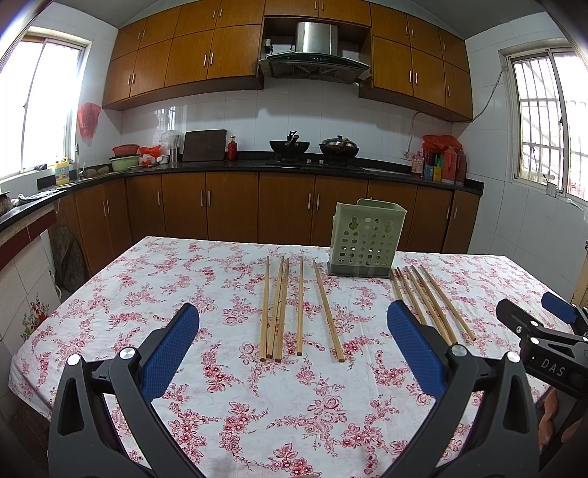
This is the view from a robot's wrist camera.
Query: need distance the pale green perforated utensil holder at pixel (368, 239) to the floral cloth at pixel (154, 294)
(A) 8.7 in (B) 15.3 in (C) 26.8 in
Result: (B)
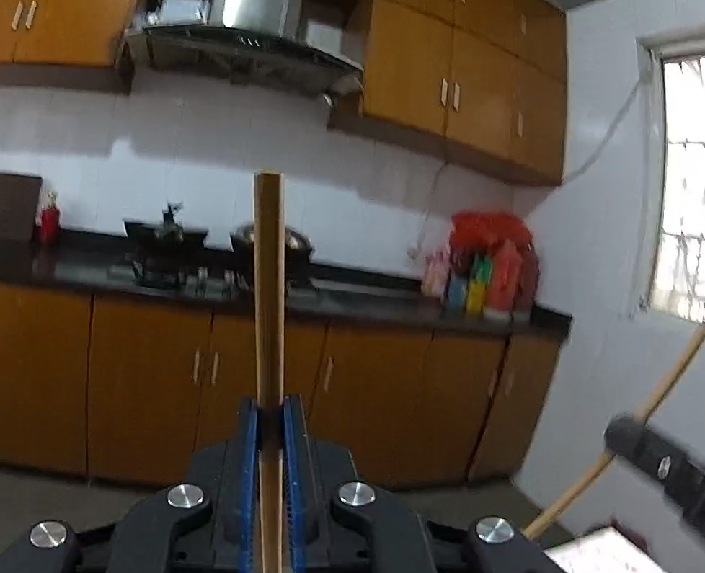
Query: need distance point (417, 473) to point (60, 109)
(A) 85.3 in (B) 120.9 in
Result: (A)
